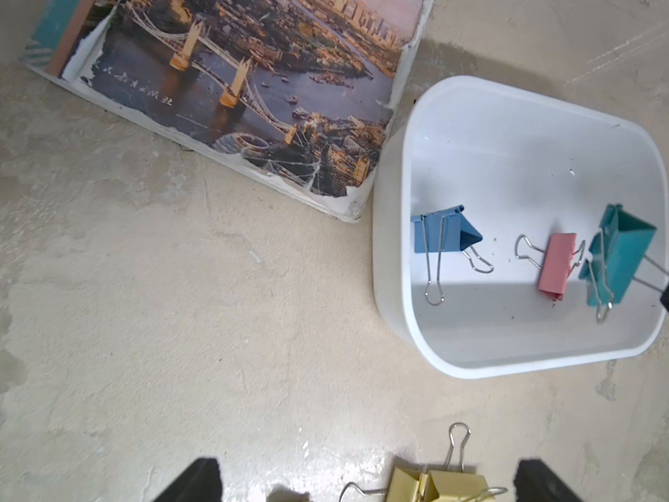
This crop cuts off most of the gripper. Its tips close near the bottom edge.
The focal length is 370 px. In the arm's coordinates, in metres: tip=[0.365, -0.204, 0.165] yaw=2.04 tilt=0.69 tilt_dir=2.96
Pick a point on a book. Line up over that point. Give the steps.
Book: pixel (247, 49)
Spot straight below the gripper: (263, 370)
Error right in the picture ≈ -0.016 m
Error up in the picture ≈ 0.171 m
Picture right, in the arm's axes = (cos(yaw), sin(yaw)) = (cos(2.04), sin(2.04)) = (-0.452, 0.892)
Picture up, in the arm's axes = (-sin(yaw), cos(yaw)) = (-0.892, -0.452)
Move = error right × picture right + error up × picture up = -0.016 × (-0.452, 0.892) + 0.171 × (-0.892, -0.452) = (-0.145, -0.092) m
Goal = tip + move = (0.365, -0.204) + (-0.145, -0.092) = (0.220, -0.296) m
Length of the move = √((-0.145)² + (-0.092)²) = 0.172 m
Already lined up (within 0.02 m)? 0.172 ≥ 0.02, so no
